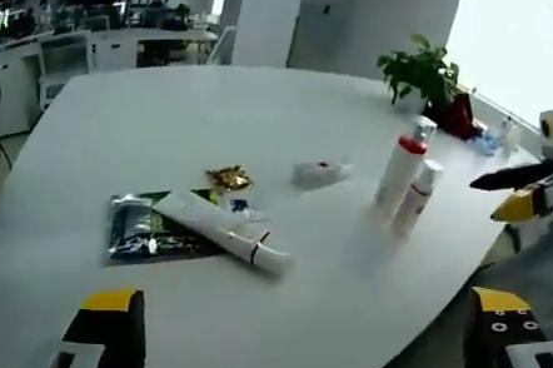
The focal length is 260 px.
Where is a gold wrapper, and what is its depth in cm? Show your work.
Location: (227, 179)
Opposite edges: (212, 182), (248, 175)
Span in pixels = √((248 − 212)² + (182 − 175)²) = 37 px
Real span ≈ 6.0 cm
Distance from the camera = focal length × real span / span in pixels = 260 × 6.0 / 37 = 42.2 cm
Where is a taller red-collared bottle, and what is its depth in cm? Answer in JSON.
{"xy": [409, 149], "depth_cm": 36.1}
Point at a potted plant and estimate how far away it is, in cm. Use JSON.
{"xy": [421, 79], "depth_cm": 93.8}
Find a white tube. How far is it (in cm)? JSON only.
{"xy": [227, 229], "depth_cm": 29.2}
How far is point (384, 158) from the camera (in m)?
0.614
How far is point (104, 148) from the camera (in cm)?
39.4
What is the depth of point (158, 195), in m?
0.333
